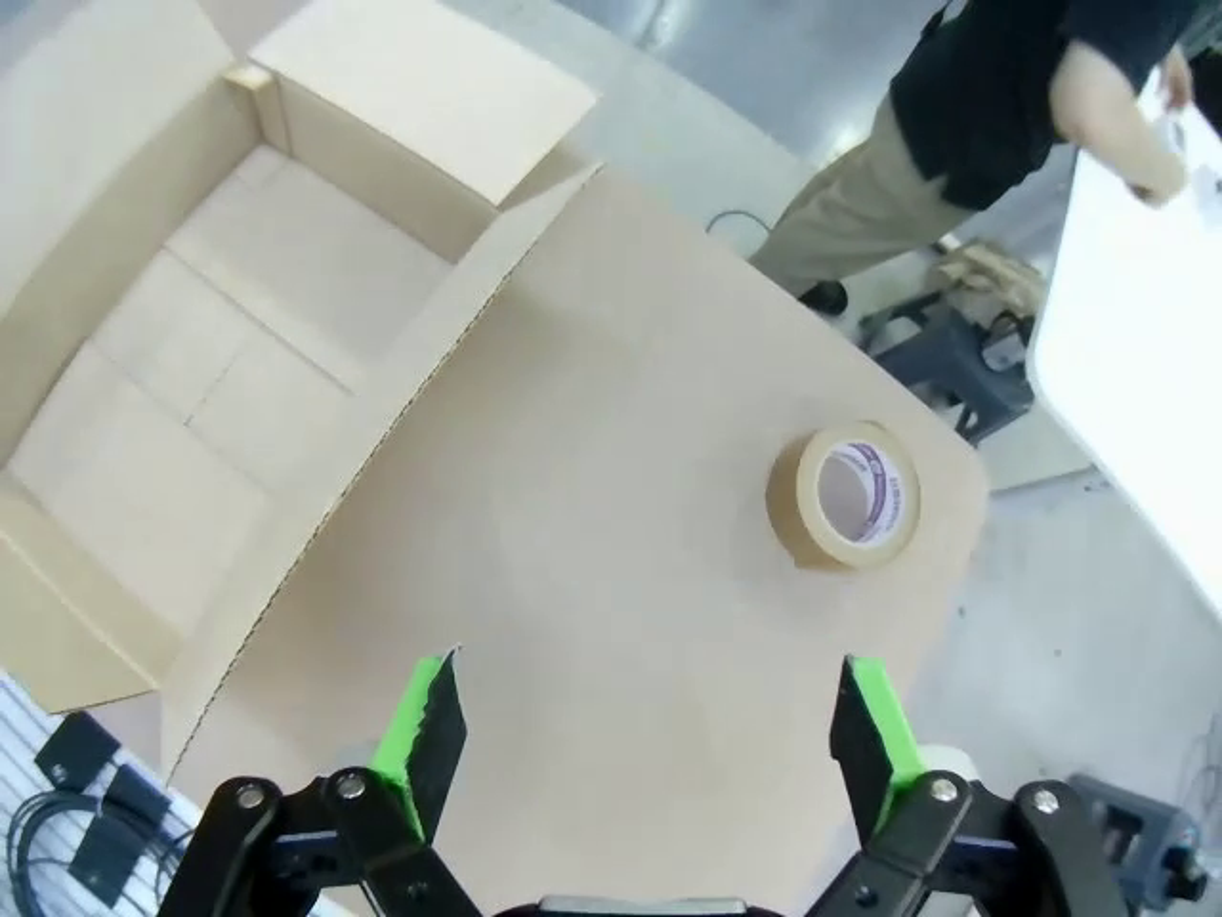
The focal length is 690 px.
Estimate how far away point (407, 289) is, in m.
0.493
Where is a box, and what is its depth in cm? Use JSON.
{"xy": [149, 549], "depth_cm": 41.2}
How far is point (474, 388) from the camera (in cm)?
49.2
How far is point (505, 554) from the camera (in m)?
0.475
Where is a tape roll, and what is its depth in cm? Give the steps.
Location: (842, 486)
Opposite edges: (832, 429), (855, 568)
Size in the image = sqrt((855 - 832)^2 + (568 - 429)^2) = 141 px
Actual size ≈ 10.5 cm
Distance from the camera = focal length * actual size / size in the image = 690 * 10.5 / 141 = 51.4 cm
